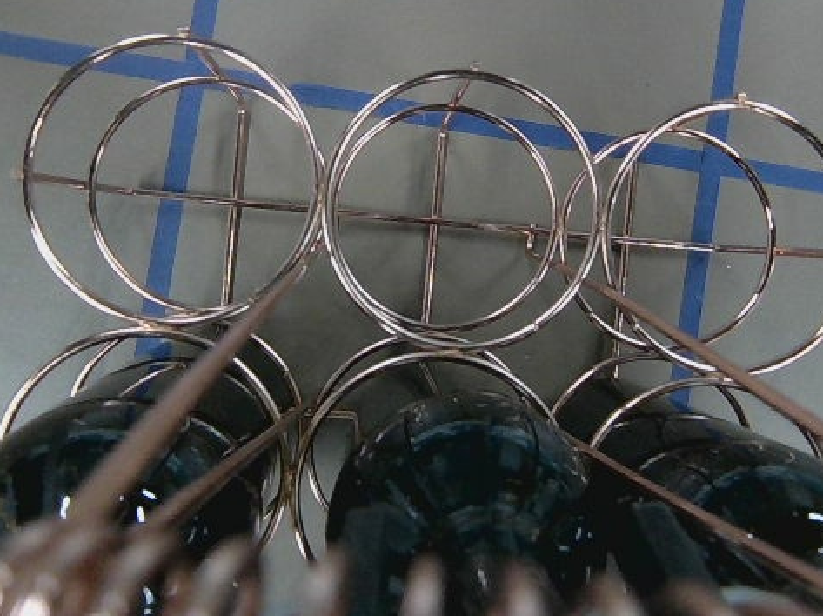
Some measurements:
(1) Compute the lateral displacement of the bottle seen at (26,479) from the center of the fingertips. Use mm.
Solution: left: 110 millimetres
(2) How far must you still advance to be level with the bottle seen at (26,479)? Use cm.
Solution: approximately 2.9 centimetres
